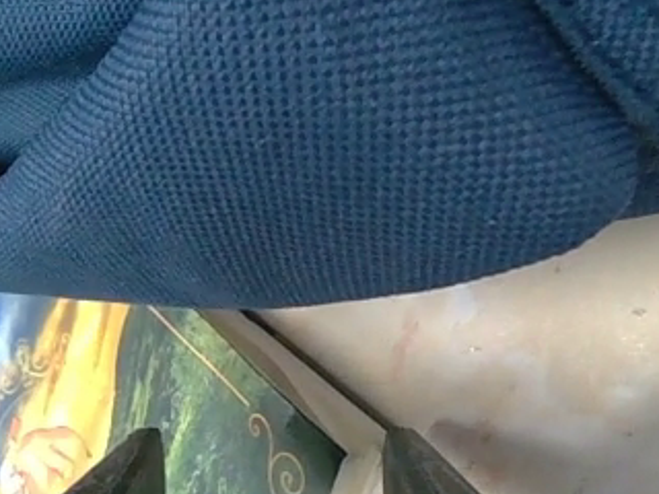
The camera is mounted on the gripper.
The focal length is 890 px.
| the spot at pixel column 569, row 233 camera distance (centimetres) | 8 |
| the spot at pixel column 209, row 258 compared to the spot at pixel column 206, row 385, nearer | spot at pixel column 209, row 258 |
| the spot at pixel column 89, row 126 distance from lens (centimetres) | 8 |
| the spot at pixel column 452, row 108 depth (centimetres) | 7 |
